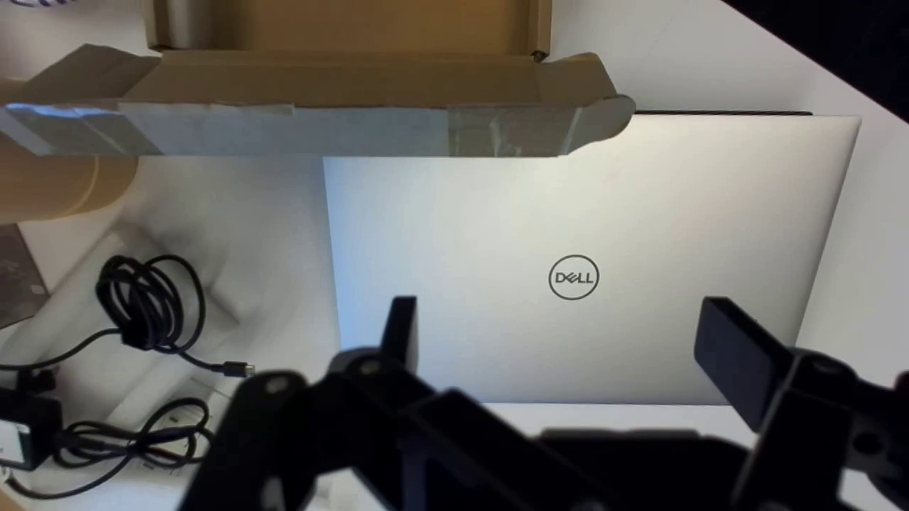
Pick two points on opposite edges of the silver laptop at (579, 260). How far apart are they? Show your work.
Real size ~ 33.6 cm
Edges: (333, 260), (819, 260)
Apparent size = 819 - 333 = 486 px
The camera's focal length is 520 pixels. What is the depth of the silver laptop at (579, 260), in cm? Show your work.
Depth = focal length * real size / apparent size = 520 * 33.6 / 486 = 36.0 cm
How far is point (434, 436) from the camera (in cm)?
8.7
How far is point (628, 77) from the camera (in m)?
0.382
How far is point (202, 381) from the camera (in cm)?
42.9
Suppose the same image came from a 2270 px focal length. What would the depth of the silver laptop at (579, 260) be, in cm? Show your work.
Depth = focal length * real size / apparent size = 2270 * 33.6 / 486 = 156.9 cm
